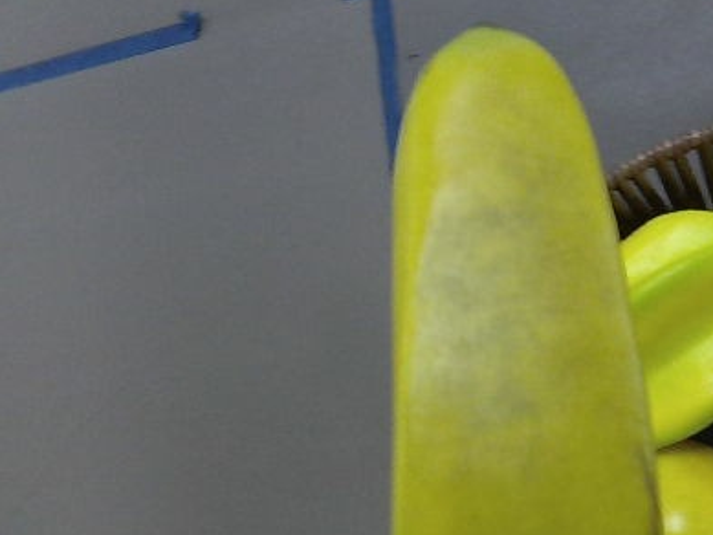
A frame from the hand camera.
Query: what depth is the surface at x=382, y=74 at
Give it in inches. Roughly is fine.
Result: 15 in
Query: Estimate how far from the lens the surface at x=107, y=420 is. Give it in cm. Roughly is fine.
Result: 41 cm
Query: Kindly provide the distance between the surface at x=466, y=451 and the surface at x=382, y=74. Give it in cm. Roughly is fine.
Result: 29 cm
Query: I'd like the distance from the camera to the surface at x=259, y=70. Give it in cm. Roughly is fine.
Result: 40 cm
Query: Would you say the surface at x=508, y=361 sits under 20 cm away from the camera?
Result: yes
